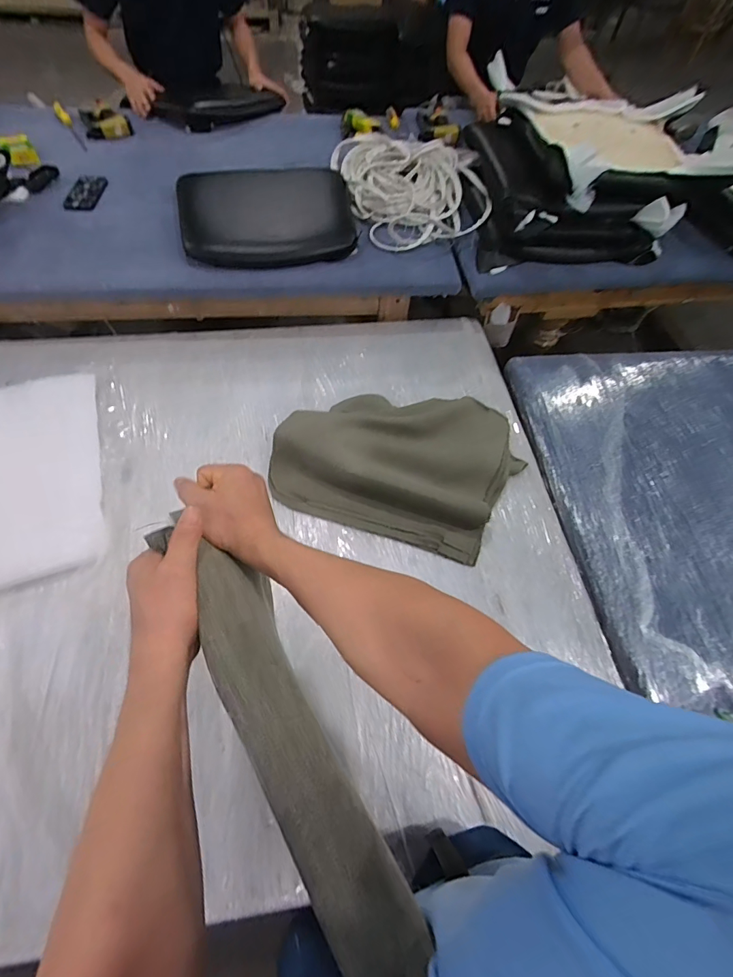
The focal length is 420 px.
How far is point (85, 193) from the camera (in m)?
1.200
